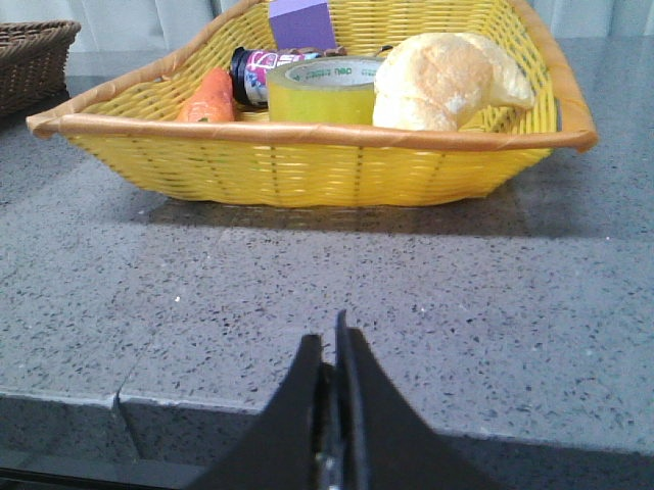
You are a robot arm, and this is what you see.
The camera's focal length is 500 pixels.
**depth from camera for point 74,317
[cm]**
Estimated at 23.5 centimeters.

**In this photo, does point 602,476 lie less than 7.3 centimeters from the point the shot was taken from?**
no

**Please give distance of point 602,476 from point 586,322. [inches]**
Around 2.5 inches.

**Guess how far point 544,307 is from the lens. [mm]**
It's 221 millimeters away.

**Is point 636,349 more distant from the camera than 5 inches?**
yes

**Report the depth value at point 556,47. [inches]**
Estimated at 12.8 inches.

